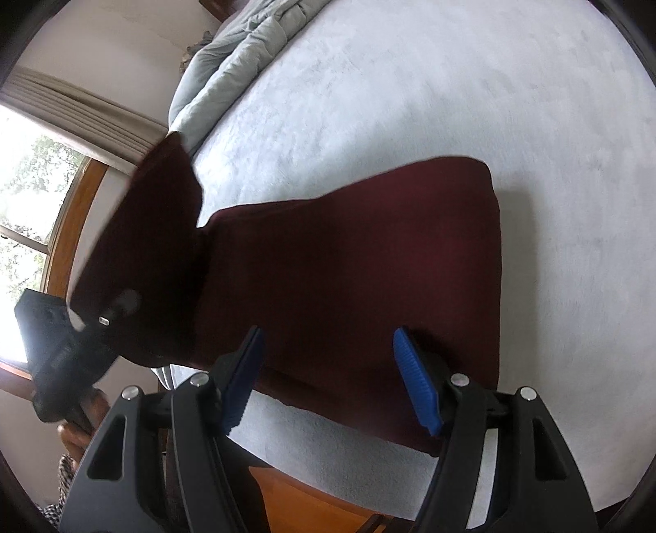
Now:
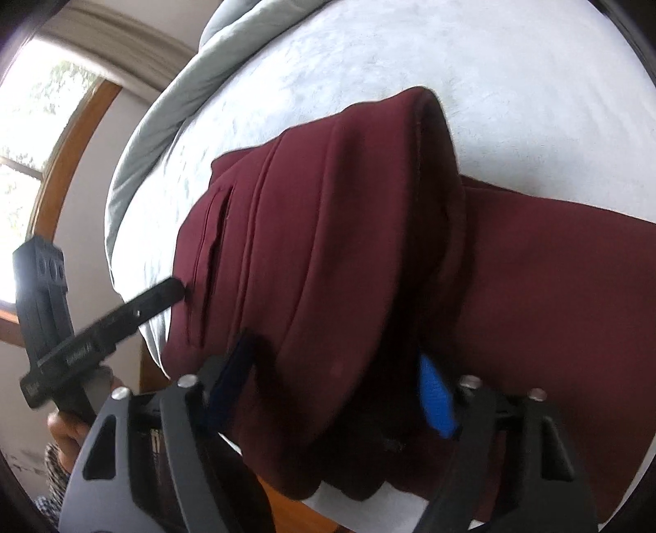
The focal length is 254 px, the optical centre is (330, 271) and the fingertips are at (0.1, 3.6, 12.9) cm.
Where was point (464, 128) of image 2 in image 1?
[320, 167]
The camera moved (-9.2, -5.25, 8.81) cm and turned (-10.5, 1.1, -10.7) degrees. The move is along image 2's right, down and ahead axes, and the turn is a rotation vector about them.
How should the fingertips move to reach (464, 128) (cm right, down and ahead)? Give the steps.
In image 1: (320, 167)
Lens distortion: too large to triangulate
Depth by eye ≈ 14.8 cm
Right of the camera ≈ 10.1 cm
Down from the camera ≈ -10.6 cm
Offset = (right, down, depth) - fingertips = (10.1, -10.6, 14.8) - (0.1, 3.6, 12.9) = (10.0, -14.2, 1.9) cm
If I closed now, would that point be between the fingertips? no
